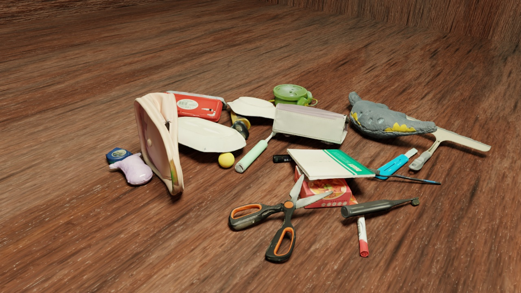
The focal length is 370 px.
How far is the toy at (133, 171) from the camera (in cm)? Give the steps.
Opposite edges: (109, 168), (141, 153)
Real size parallel to the image plane ≈ 8.2 cm
Size in the image = sqrt((141 - 109)^2 + (168 - 153)^2) = 35 px
Depth = focal length * real size / size in the image = 370 * 8.2 / 35 = 86.7 cm
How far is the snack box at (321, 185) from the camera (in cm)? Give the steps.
Opposite edges: (299, 194), (353, 195)
Real size parallel to the image plane ≈ 12.4 cm
Size in the image = sqrt((353 - 299)^2 + (195 - 194)^2) = 54 px
Depth = focal length * real size / size in the image = 370 * 12.4 / 54 = 85.0 cm
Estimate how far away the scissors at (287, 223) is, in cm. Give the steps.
Opposite edges: (327, 191), (279, 262)
Real size parallel to the image plane ≈ 17.3 cm
Size in the image = sqrt((327 - 279)^2 + (262 - 191)^2) = 86 px
Depth = focal length * real size / size in the image = 370 * 17.3 / 86 = 74.4 cm
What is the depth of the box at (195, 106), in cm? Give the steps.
Opposite edges: (165, 92), (224, 101)
Real size parallel to the image plane ≈ 19.0 cm
Size in the image = sqrt((224 - 165)^2 + (101 - 92)^2) = 60 px
Depth = focal length * real size / size in the image = 370 * 19.0 / 60 = 117.2 cm
